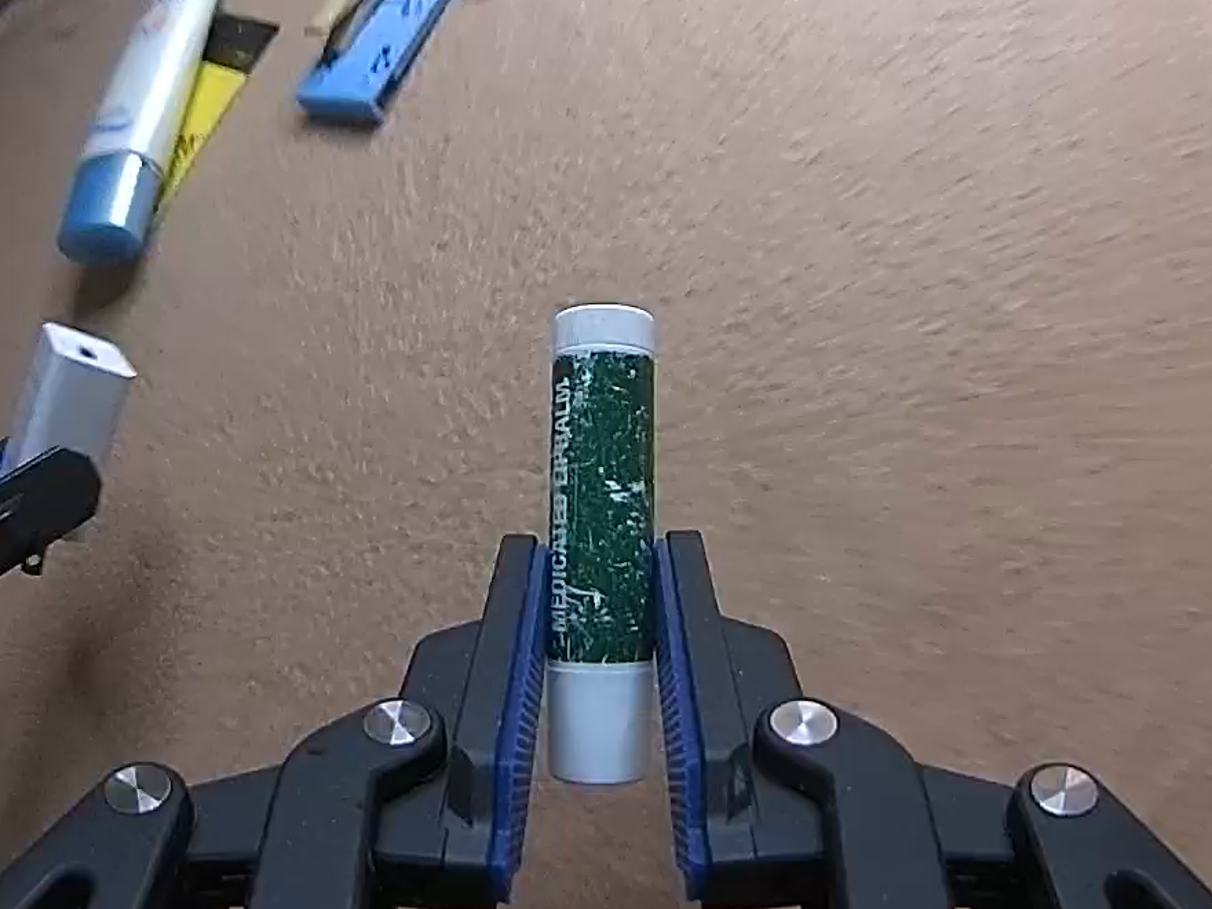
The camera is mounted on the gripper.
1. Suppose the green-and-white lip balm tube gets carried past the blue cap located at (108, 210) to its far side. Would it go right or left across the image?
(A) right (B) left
(B)
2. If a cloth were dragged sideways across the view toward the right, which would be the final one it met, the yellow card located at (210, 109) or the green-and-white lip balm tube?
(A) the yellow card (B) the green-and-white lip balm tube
(B)
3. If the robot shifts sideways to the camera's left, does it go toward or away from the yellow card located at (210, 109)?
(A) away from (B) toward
(B)
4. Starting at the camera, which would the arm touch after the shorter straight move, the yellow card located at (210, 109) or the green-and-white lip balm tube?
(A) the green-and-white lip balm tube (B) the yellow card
(A)
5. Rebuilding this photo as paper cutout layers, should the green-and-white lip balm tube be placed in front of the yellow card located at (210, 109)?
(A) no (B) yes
(B)
